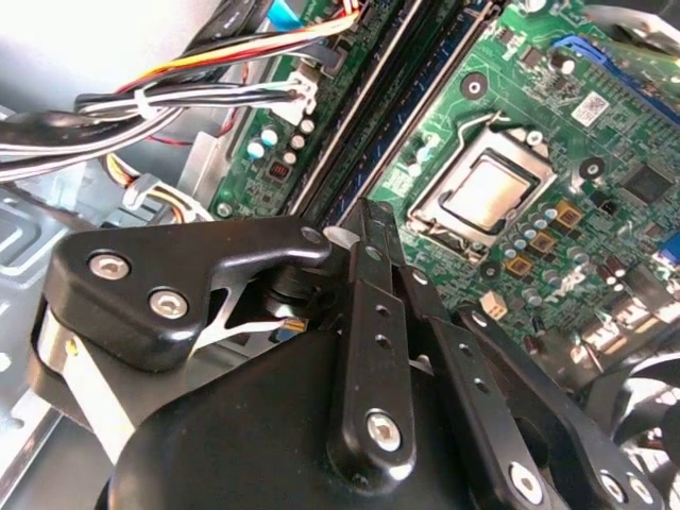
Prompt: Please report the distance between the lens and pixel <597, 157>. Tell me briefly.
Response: Depth: 204 millimetres.

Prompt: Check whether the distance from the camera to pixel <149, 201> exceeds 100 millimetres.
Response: Yes.

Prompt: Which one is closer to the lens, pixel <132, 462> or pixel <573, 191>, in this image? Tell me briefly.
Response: Pixel <132, 462>, by the look of it.

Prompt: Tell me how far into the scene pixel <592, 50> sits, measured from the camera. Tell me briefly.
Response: Pixel <592, 50> sits about 164 millimetres away.

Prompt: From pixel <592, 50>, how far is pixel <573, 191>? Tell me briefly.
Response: Approximately 74 millimetres.

